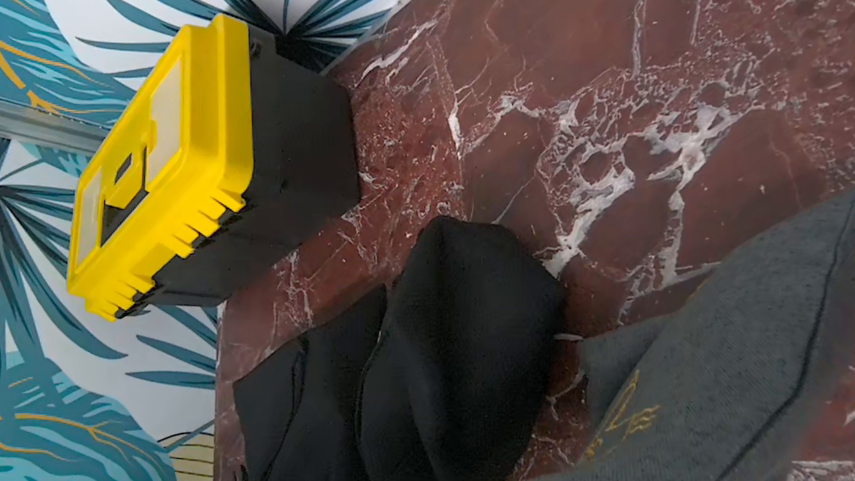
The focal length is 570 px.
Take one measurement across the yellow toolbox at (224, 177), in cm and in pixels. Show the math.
Physical span: about 33.2 cm
Edges: (129, 312), (302, 68)
Apparent span = sqrt((302 - 129)^2 + (312 - 68)^2) = 299 px
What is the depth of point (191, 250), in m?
0.558
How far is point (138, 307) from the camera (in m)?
0.672
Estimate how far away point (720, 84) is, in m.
0.359
